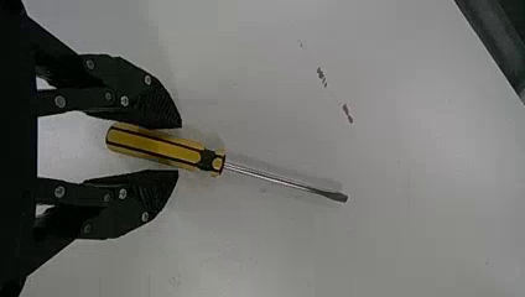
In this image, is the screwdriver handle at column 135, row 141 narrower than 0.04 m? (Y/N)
Y
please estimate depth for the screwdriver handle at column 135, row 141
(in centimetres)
16.9 cm
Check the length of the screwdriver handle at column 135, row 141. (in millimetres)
75 mm
